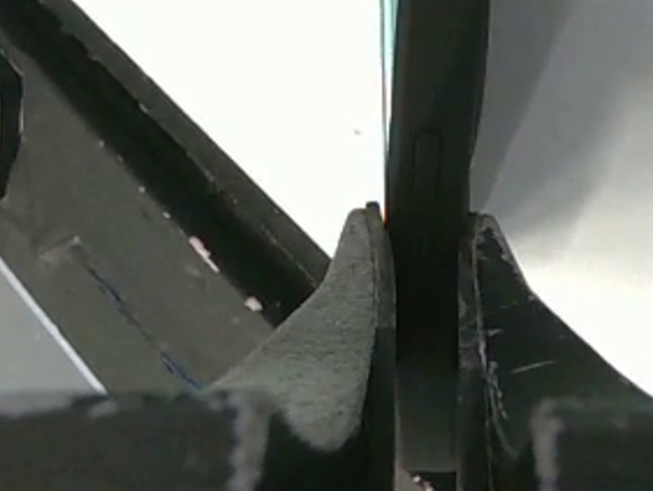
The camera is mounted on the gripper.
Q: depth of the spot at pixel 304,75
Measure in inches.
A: 9.3 in
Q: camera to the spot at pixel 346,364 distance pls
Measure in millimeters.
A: 88 mm
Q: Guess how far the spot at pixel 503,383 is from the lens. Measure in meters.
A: 0.081 m
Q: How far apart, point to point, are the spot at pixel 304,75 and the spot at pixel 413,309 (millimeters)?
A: 144 mm
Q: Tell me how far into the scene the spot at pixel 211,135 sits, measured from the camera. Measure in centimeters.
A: 27.9 cm
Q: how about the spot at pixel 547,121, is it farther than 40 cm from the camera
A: no
